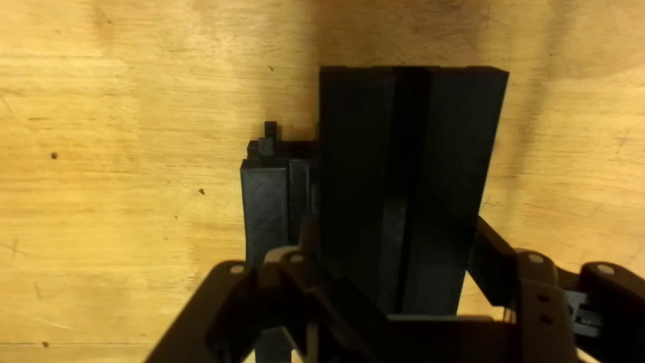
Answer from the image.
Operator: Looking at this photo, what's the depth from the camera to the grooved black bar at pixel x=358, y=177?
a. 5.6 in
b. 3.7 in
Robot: a
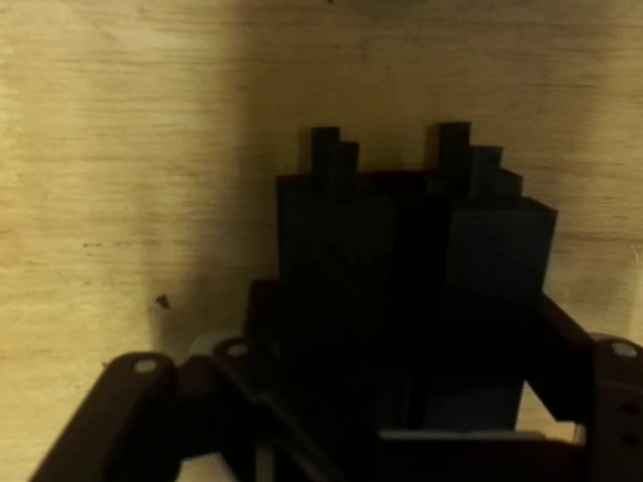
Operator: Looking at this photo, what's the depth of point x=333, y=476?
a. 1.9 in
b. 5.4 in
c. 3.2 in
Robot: c
